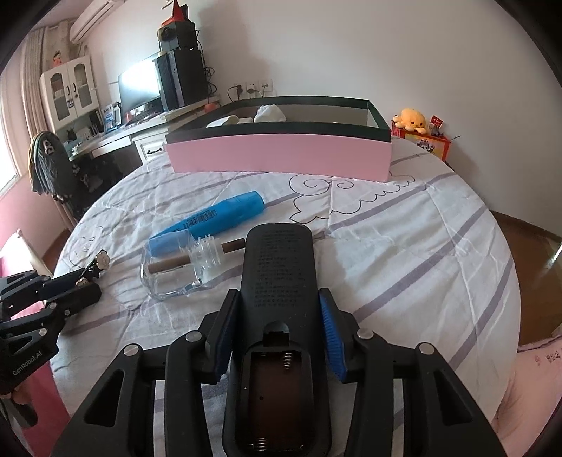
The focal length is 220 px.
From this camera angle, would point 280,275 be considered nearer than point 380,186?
Yes

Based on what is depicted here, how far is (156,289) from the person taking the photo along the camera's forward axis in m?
0.13

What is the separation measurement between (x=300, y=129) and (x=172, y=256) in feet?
0.55

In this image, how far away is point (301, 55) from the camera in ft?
2.92

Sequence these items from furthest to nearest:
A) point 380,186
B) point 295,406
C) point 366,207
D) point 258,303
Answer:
point 380,186 > point 366,207 > point 258,303 > point 295,406

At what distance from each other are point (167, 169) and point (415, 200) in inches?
12.91

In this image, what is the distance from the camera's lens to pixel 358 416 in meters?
0.04

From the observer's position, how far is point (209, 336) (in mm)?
76

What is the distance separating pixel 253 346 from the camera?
8.8 cm

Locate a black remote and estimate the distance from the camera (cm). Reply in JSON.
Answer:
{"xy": [278, 278], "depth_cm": 11.5}

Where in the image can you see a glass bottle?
(176,271)

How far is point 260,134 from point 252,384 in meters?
0.22

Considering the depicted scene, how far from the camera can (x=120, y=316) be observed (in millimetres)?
115

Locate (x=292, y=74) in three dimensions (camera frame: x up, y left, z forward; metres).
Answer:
(0.974, -0.089, 0.992)

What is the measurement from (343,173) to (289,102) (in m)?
0.26

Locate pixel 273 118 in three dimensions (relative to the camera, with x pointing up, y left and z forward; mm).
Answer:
(192, 5, 304)

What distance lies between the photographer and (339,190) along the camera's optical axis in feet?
0.64

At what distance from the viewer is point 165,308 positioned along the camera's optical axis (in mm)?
120

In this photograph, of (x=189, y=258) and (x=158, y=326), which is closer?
(x=158, y=326)
